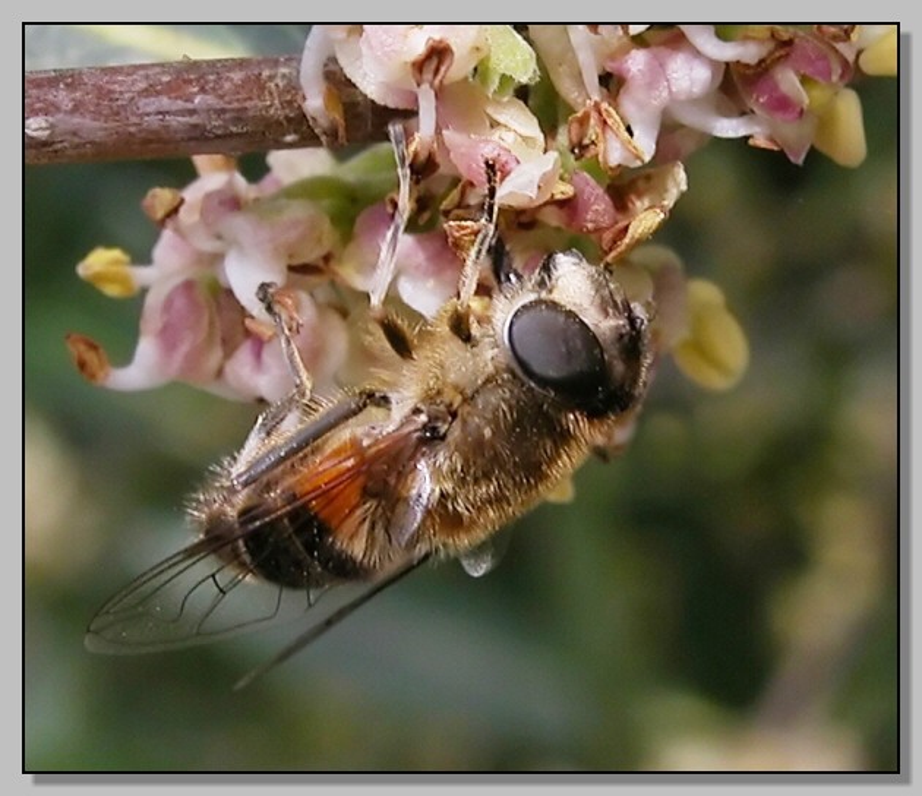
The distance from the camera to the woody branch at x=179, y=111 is 60 mm.
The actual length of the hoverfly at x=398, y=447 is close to 15 mm.
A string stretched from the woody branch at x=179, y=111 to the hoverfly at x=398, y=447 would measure 9 mm.
